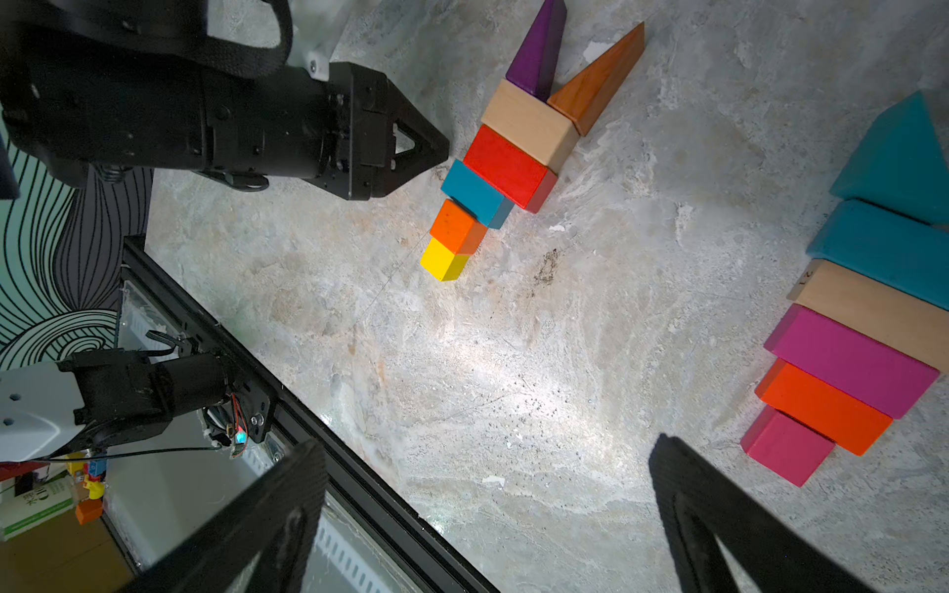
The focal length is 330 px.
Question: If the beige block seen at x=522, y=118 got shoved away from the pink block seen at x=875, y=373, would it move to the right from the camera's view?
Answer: no

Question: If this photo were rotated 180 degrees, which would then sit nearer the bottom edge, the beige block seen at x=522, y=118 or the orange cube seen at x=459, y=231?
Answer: the beige block

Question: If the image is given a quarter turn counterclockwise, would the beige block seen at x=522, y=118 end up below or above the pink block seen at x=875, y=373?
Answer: below

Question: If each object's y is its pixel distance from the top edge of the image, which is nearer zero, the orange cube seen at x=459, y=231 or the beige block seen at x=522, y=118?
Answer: the beige block

